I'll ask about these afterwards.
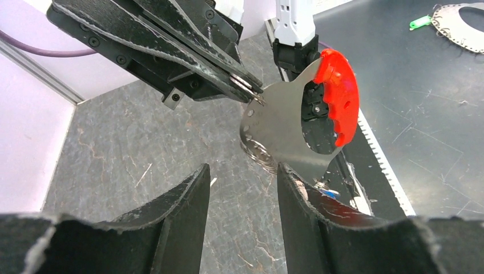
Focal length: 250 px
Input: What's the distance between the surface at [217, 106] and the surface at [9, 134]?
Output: 56.7 centimeters
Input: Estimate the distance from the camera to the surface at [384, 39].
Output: 58.8 centimeters
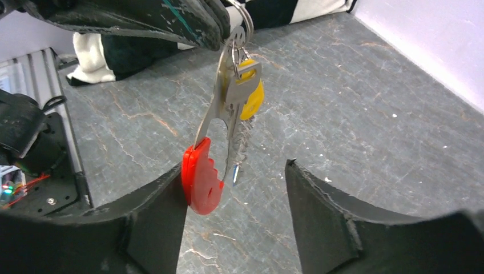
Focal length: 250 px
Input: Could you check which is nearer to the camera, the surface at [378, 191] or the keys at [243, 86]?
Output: the keys at [243, 86]
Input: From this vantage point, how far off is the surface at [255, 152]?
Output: 43.5 centimeters
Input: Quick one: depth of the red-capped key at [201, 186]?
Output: 12.7 centimeters
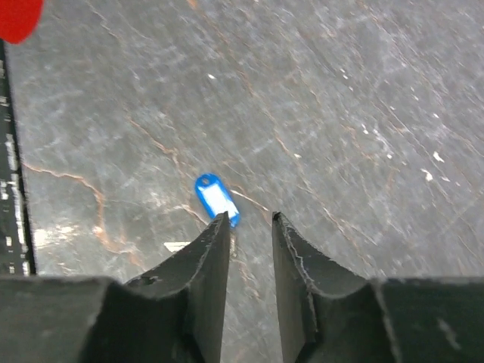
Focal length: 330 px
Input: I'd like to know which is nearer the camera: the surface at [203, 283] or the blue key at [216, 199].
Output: the surface at [203, 283]
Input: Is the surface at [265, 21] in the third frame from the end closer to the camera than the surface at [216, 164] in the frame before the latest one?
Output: no
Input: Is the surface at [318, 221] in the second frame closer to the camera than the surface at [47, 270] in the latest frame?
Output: yes
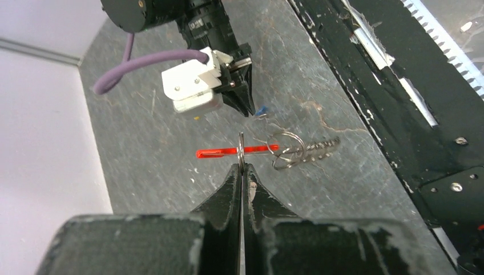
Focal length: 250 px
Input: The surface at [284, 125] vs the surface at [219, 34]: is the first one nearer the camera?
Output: no
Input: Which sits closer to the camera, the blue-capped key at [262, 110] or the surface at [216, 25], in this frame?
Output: the surface at [216, 25]
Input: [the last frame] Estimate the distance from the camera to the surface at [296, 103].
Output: 40.3 centimeters
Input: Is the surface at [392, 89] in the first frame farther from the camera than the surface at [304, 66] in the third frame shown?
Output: yes
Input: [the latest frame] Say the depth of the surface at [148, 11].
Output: 20.9 centimeters
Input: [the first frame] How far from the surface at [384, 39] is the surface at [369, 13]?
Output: 11.3 centimeters
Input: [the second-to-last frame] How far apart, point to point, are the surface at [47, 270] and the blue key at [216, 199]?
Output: 12.7 centimeters
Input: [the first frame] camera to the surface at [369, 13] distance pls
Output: 65.0 centimeters
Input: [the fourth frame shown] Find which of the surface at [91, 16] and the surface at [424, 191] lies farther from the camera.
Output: the surface at [91, 16]
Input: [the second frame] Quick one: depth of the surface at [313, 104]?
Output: 48.8 centimeters
